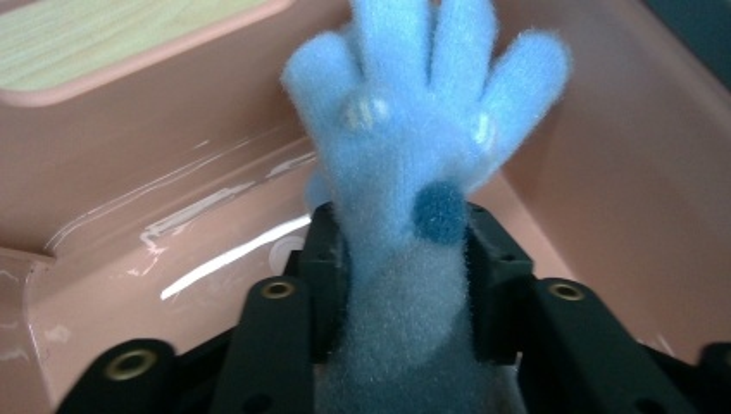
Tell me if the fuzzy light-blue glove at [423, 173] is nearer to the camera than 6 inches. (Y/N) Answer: Y
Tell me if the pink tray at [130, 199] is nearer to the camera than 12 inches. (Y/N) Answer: Y
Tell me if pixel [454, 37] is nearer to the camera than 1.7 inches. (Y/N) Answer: N
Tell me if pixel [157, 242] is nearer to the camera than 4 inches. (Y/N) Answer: N
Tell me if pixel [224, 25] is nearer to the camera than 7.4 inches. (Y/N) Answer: Y
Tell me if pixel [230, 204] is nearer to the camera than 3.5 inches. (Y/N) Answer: N
